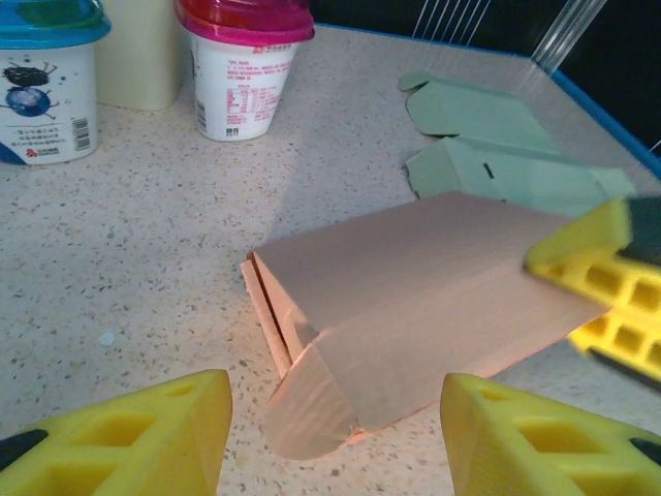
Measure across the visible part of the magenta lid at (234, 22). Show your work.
Real size ≈ 9.2 cm
Endpoints: (181, 22), (313, 22)
Size in the image = 313 − 181 = 132 px
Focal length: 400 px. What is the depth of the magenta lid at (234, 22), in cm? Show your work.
Depth = focal length × real size ÷ size in the image = 400 × 9.2 ÷ 132 = 27.9 cm
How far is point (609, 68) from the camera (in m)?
0.65
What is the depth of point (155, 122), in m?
0.33
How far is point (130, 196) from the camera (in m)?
0.28
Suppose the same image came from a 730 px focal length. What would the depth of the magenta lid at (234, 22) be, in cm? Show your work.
Depth = focal length × real size ÷ size in the image = 730 × 9.2 ÷ 132 = 50.9 cm
